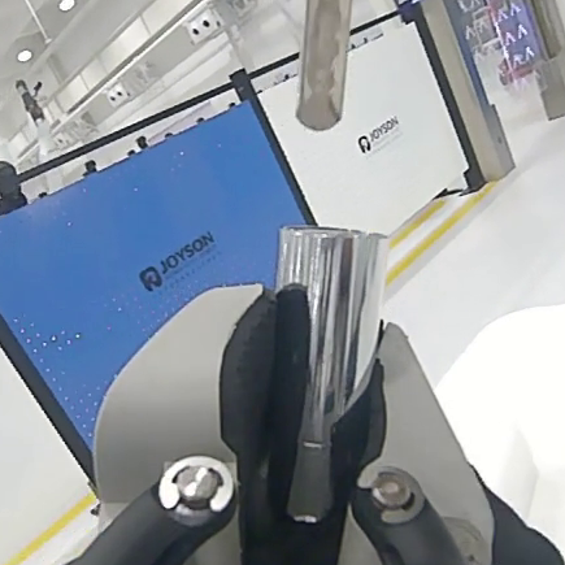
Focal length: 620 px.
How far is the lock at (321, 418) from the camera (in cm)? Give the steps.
Actual span ≈ 5.1 cm
Edge pixels: (315, 523), (334, 227)
Span in the image = √((334 − 315)² + (523 − 227)²) = 297 px
Distance from the camera = focal length × actual span ÷ span in the image = 620 × 5.1 ÷ 297 = 10.6 cm
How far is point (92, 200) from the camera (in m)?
2.39
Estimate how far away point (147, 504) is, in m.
0.09
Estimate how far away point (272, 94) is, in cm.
285.5
